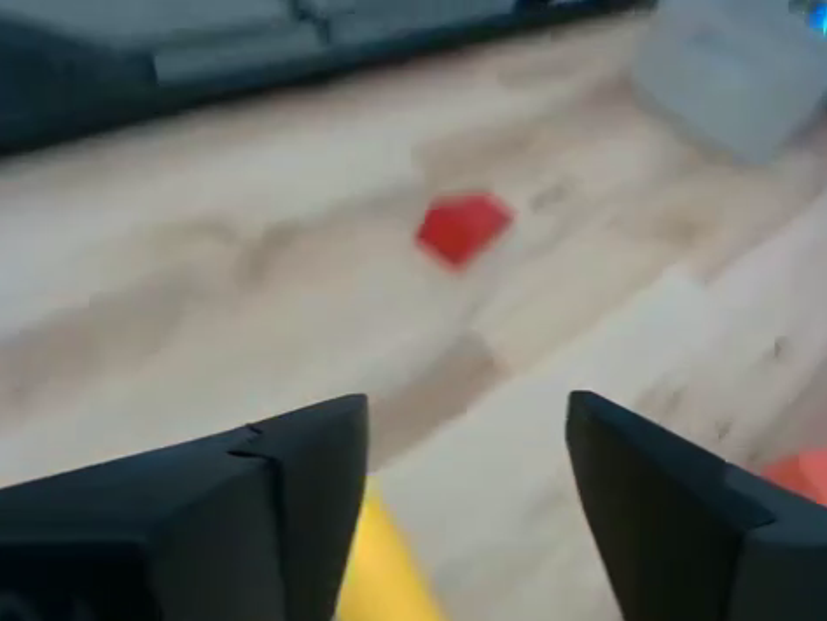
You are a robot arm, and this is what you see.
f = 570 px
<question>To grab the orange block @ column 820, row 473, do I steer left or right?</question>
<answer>right</answer>
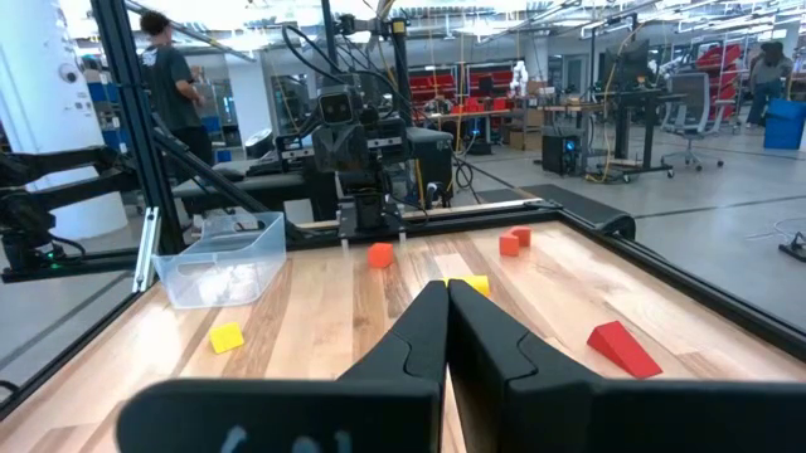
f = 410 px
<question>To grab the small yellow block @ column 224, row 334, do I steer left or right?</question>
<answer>left</answer>
